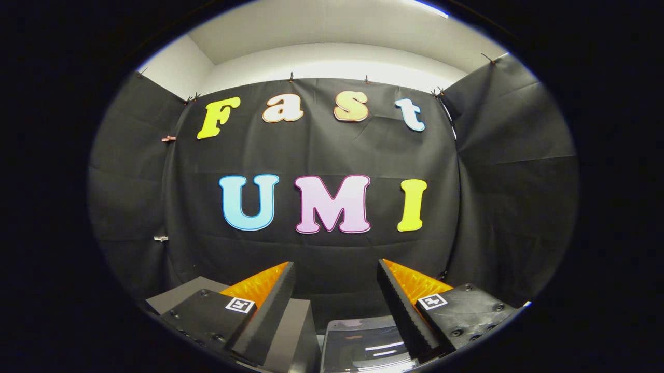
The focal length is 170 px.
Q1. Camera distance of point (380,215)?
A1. about 31.8in

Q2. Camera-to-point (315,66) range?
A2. about 35.2in

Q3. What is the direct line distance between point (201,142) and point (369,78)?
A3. about 48.8in

